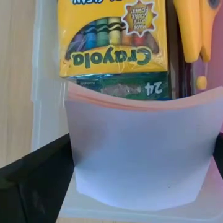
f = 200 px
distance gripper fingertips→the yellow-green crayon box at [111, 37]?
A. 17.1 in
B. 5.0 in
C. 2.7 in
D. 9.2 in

C. 2.7 in

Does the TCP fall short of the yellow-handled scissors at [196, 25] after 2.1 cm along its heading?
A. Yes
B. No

A. Yes

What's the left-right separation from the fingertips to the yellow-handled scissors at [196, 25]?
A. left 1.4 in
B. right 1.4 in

B. right 1.4 in

